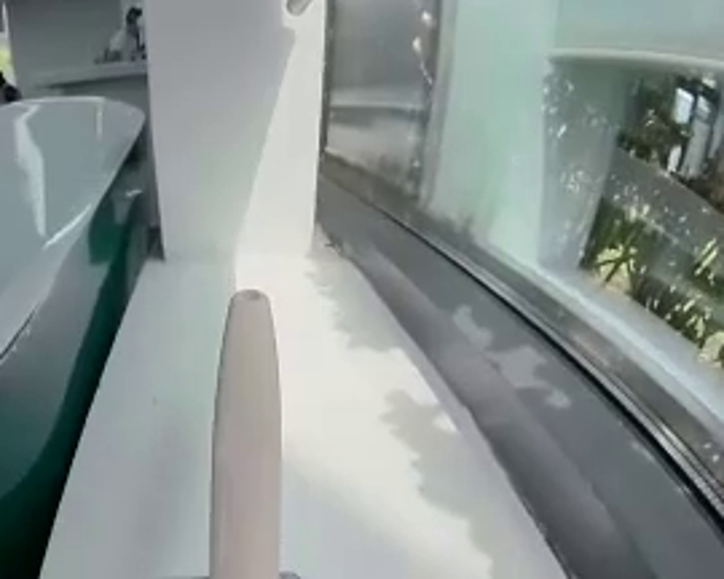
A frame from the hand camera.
Question: Tell me how far into the scene the white ledge at (411, 462) sits, measured from the camera. Round it.
Answer: 0.25 meters.

Question: Pixel (60, 446) is how far from the camera? Round it.
Answer: Around 0.21 meters.

Question: Out of pixel (124, 363) and pixel (14, 221), which one is the farther away?
Answer: It would be pixel (14, 221).

Question: Camera distance of pixel (65, 247)? Round it.
Answer: 0.25 meters from the camera.

